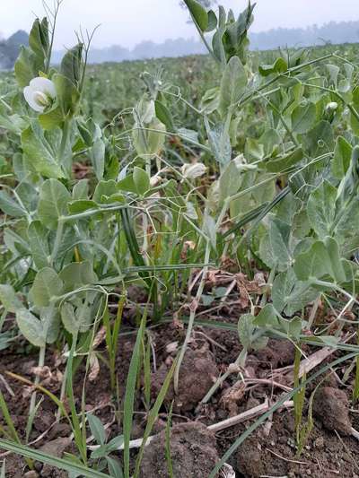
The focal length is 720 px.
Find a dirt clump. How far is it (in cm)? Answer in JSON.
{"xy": [188, 378], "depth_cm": 64.2}
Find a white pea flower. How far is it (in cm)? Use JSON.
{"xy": [39, 93], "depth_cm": 56.1}
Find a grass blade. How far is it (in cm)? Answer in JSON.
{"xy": [132, 395], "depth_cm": 53.0}
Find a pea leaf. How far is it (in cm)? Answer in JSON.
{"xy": [232, 84], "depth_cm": 58.9}
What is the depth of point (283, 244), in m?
0.592
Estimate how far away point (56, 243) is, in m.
0.602
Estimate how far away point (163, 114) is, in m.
0.639
